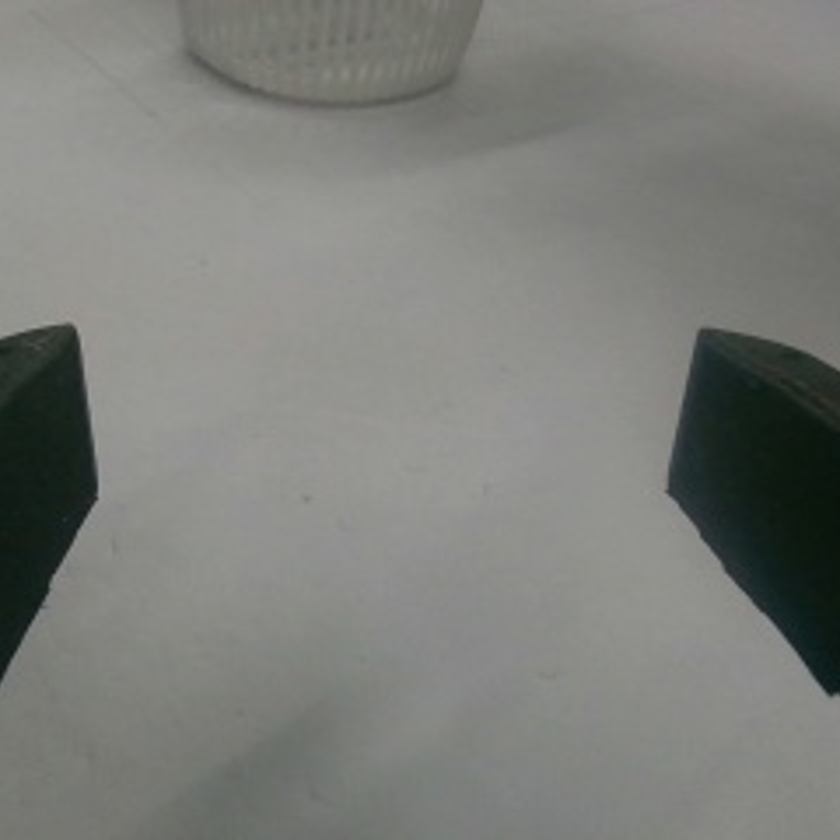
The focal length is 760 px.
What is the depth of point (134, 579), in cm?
15.1
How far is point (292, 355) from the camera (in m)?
0.202
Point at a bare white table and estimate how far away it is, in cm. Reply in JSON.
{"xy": [358, 435], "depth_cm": 18.6}
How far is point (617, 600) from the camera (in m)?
0.164
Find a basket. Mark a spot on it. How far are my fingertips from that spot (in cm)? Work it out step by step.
Where the fingertips would meet: pixel (380, 387), depth ~ 10.8 cm
Basket: pixel (330, 47), depth ~ 28.2 cm
Forward = object depth - fingertip depth = 28.2 - 10.8 = 17.4 cm
Right of the fingertips ~ -1.1 cm
Down from the fingertips ~ -13.4 cm
Straight-line distance = sqrt(forward**2 + right**2 + down**2) = sqrt(17.4**2 + (-1.1)**2 + (-13.4)**2) = 22.0 cm
